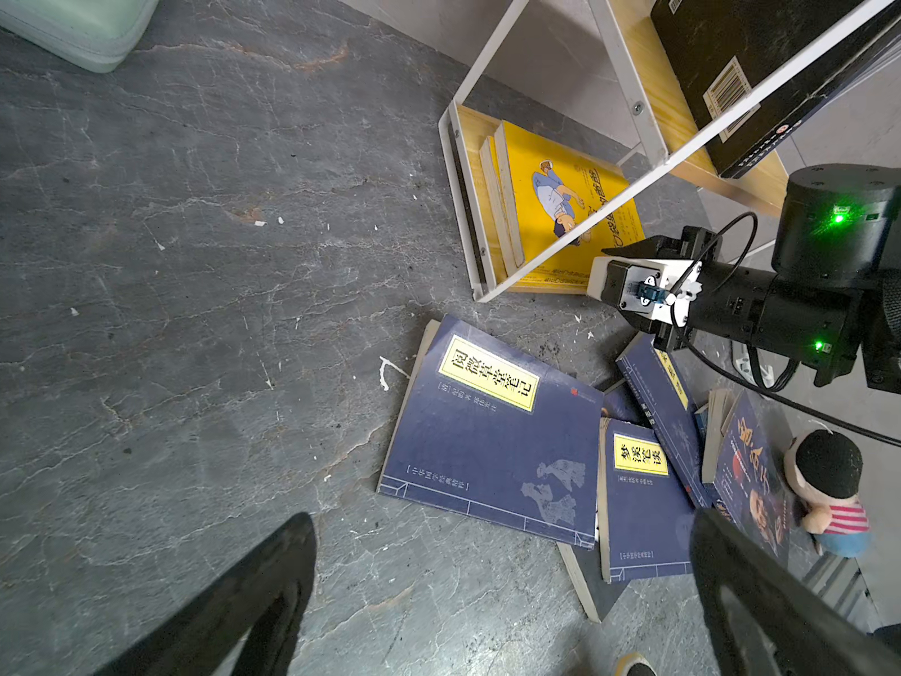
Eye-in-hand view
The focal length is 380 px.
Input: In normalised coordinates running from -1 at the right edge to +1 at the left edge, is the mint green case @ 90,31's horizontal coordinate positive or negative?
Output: positive
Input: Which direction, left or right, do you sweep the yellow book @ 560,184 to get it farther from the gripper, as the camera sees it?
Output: right
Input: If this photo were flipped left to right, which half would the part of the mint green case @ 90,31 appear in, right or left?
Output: right
